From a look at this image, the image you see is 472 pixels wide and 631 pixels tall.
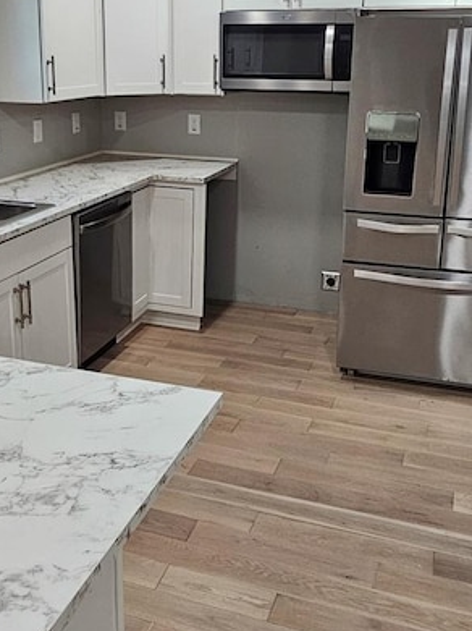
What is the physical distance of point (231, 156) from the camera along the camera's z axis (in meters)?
4.41

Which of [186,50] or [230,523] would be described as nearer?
[230,523]

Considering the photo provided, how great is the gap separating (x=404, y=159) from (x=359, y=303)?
723mm

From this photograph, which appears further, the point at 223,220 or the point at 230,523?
the point at 223,220

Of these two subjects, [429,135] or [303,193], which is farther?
[303,193]

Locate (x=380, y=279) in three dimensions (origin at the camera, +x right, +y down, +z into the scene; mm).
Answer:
(685, -189, 3486)

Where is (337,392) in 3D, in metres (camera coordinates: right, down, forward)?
(0.48, 0.35, 3.58)

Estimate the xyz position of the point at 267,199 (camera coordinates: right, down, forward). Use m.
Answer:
(0.19, -0.73, 4.42)

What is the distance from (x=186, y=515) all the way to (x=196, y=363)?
1270 mm

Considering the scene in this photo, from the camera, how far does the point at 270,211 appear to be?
14.5 feet

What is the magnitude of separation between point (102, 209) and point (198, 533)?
5.28ft

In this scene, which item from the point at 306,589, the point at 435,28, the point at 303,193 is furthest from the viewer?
the point at 303,193

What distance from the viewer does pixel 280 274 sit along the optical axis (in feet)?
15.0

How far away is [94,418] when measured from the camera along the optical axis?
52.6 inches

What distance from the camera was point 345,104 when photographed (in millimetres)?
4105

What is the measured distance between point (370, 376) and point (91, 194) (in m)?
1.67

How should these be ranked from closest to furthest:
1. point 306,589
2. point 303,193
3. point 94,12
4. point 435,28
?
point 306,589
point 435,28
point 94,12
point 303,193

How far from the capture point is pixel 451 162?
3.22m

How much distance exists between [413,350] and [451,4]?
1.70 m

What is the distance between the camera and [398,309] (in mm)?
3509

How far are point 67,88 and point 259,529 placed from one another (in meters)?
2.28

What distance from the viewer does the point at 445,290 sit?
11.2ft

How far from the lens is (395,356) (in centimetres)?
359
